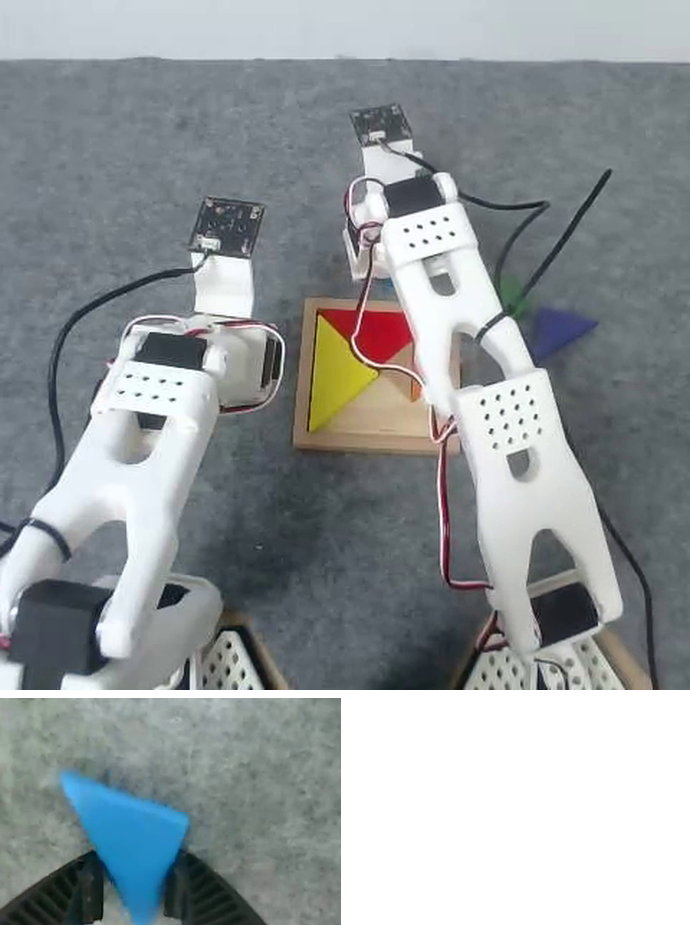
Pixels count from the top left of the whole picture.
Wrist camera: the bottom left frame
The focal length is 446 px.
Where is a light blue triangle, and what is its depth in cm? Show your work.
Position in the image: (128, 827)
Edge pixels: (98, 856), (180, 812)
Size in the image = sqrt((180 - 98)**2 + (856 - 812)**2) = 93 px
True size ~ 2.4 cm
Depth = focal length * true size / size in the image = 446 * 2.4 / 93 = 11.5 cm
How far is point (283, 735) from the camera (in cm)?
11.1
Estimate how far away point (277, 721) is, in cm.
11.1
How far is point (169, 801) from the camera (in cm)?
11.5
